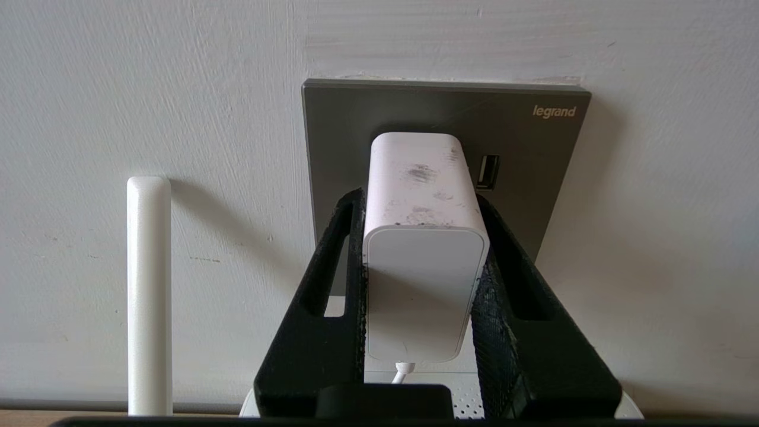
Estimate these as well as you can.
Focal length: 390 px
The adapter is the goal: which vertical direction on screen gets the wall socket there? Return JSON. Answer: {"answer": "down"}
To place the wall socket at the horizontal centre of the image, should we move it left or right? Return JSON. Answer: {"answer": "left"}
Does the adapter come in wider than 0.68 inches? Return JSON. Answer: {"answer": true}
